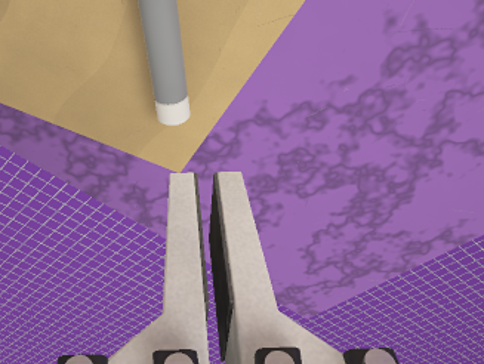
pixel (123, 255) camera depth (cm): 153.3
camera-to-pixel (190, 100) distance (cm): 21.8
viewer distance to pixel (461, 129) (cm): 24.6
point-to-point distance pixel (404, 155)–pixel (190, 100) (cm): 11.3
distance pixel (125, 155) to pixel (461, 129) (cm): 16.3
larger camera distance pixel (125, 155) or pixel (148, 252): pixel (148, 252)
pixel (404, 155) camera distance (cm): 25.5
